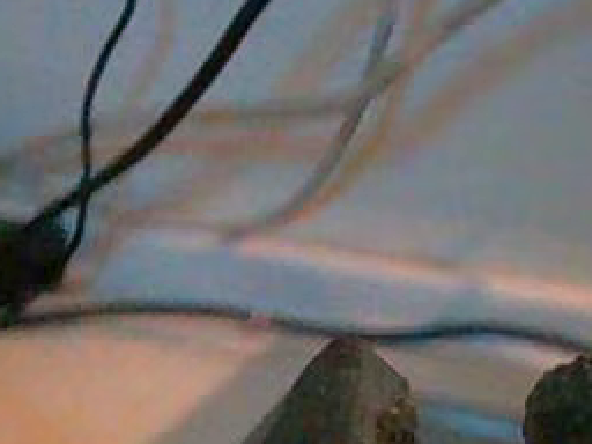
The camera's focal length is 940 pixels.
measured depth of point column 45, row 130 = 44.1 cm.
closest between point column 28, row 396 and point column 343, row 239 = Point column 28, row 396.
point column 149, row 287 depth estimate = 43.9 cm.
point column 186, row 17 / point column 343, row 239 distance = 11.5 cm.
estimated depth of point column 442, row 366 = 38.4 cm.
